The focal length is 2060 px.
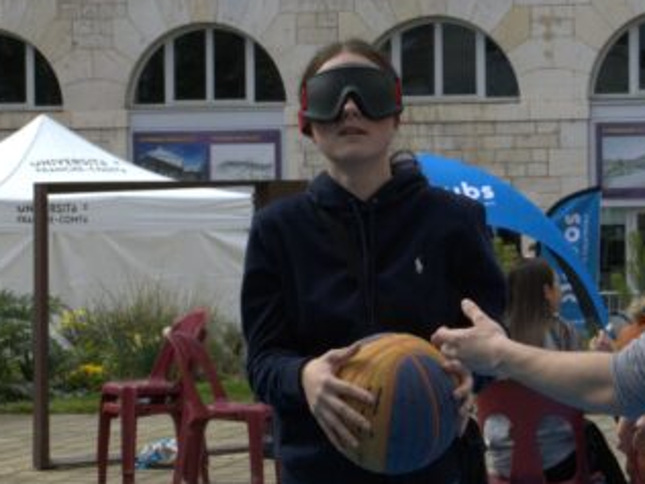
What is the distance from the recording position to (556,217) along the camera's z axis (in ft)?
74.0

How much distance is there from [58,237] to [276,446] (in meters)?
20.6

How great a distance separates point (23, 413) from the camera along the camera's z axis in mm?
19932

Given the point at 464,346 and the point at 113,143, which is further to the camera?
the point at 113,143

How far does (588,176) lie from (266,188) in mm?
16913

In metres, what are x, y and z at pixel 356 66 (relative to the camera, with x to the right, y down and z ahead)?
(0.07, -0.36, 4.25)

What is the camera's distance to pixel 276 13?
3226 cm

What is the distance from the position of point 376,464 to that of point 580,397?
1.41ft

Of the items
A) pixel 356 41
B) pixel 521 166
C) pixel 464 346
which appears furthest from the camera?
pixel 521 166

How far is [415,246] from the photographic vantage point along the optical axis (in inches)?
162

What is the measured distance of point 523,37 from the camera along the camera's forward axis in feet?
103

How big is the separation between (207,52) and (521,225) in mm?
14949

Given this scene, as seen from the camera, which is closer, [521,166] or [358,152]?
[358,152]

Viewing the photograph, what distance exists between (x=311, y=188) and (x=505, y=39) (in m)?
27.5

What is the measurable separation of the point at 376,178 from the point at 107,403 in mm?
10276

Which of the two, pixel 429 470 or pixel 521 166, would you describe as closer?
pixel 429 470

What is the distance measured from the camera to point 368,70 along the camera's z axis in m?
4.25

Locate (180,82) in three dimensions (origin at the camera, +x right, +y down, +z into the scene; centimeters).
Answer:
(-226, -254, 3292)

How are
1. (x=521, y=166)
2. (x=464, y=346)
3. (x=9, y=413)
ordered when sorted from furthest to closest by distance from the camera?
(x=521, y=166)
(x=9, y=413)
(x=464, y=346)

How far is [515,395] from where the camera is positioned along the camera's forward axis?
362 inches

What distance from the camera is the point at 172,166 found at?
32.7 m

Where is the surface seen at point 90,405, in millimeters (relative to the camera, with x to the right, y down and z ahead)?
(-2285, 1610, 20480)

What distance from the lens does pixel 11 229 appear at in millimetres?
23359
